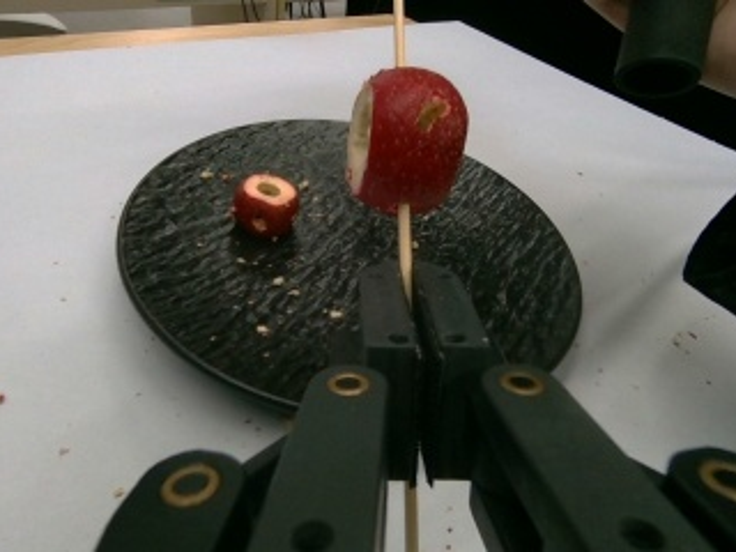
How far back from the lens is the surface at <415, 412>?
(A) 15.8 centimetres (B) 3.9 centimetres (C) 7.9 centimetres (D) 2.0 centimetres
(C)

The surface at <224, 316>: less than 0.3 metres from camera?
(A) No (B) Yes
(B)

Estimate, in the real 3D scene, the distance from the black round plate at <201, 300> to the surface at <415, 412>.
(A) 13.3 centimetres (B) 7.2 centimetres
(A)

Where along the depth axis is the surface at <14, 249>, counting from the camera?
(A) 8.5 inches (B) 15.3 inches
(A)

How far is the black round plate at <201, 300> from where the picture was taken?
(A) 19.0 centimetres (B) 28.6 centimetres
(A)

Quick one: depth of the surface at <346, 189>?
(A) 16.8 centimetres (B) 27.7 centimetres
(B)

